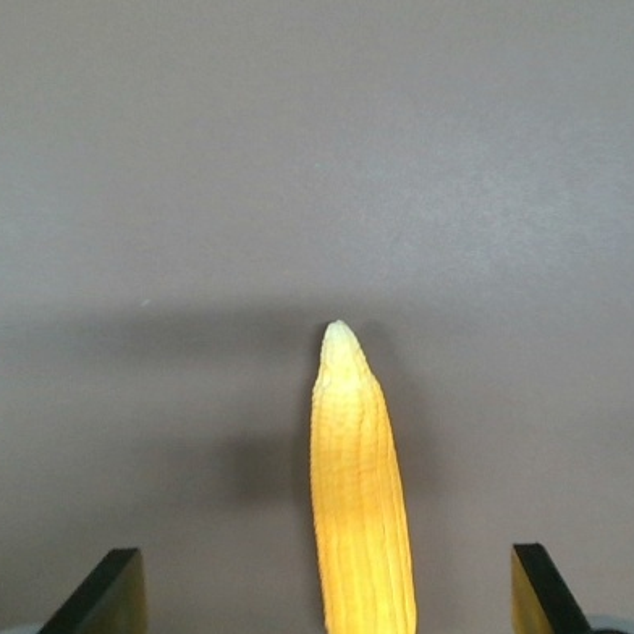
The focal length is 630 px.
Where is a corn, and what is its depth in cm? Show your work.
Position in the image: (355, 469)
Edge pixels: (314, 521), (405, 511)
Size in the image = √((405 − 314)² + (521 − 511)²) = 92 px
True size ≈ 4.5 cm
Distance from the camera = focal length × true size ÷ size in the image = 630 × 4.5 ÷ 92 = 30.8 cm
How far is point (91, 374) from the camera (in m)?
0.34
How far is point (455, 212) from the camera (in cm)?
32.9
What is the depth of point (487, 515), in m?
0.35
